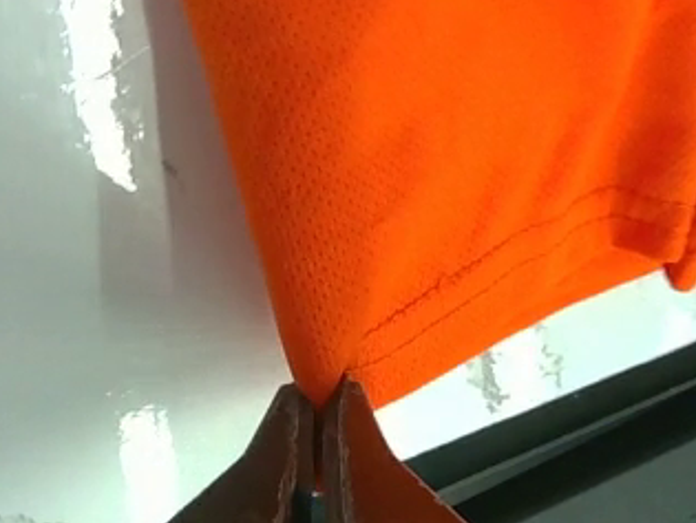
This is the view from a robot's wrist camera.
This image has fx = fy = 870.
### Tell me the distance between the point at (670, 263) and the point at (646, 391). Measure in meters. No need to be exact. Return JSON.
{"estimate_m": 0.06}

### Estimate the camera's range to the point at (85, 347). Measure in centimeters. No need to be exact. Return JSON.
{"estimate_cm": 14}

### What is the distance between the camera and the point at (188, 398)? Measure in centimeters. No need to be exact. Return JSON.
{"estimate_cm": 16}

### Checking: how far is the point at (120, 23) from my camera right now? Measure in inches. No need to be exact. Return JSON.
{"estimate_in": 5}

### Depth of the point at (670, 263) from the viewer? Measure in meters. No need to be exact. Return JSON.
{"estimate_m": 0.20}

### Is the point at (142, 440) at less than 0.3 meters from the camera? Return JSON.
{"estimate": true}

